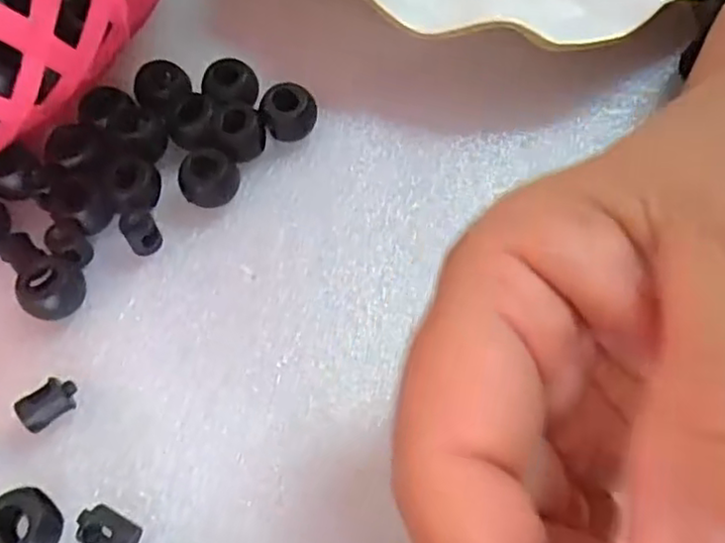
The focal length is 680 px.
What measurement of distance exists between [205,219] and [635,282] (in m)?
0.138

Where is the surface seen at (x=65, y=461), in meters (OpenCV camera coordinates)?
(-0.078, 0.050, 0.180)

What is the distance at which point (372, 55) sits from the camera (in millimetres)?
220

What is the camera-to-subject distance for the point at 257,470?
6.86 inches

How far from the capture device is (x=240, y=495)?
172mm

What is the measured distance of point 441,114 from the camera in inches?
9.06

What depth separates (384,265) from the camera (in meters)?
0.200

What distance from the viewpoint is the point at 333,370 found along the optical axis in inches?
7.33

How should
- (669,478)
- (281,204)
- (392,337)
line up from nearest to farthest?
(669,478)
(392,337)
(281,204)

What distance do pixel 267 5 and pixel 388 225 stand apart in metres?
0.087

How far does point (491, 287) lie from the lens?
0.107m

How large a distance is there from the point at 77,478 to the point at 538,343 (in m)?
0.132

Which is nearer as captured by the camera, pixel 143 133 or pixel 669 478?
pixel 669 478

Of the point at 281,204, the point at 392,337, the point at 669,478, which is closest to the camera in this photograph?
the point at 669,478

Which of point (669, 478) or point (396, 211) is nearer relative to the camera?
point (669, 478)

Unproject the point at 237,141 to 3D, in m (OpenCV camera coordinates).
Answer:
(-0.038, -0.040, 0.210)

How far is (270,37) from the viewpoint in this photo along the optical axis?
0.233 m

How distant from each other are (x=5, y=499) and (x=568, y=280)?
14.0cm

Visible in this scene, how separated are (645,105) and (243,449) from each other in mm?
168

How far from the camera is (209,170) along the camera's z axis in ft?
0.669

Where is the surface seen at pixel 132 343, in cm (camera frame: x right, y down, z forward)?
(-6.5, 2.0, 19.3)

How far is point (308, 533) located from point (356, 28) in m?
0.150
